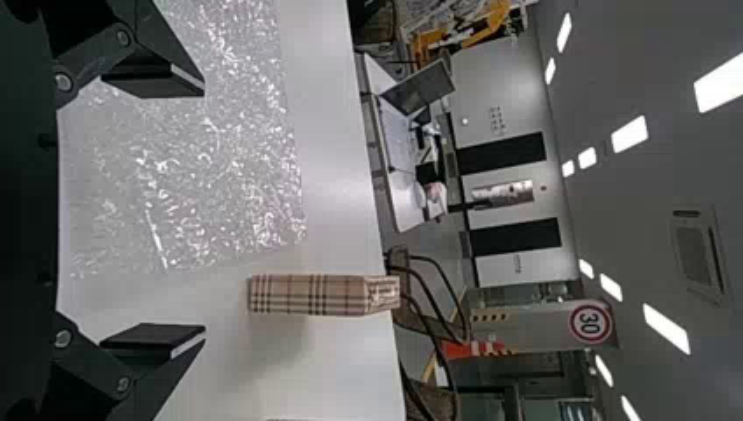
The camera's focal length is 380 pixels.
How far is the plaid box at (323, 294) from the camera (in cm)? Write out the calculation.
True span: about 3.1 cm
Edges: (323, 314), (324, 274)
Apparent span = sqrt((324 - 323)^2 + (314 - 274)^2) = 40 px
Depth = focal length * true span / apparent span = 380 * 3.1 / 40 = 29.4 cm
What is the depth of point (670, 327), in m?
4.452
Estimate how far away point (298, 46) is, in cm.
50.0
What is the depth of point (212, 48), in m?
0.301
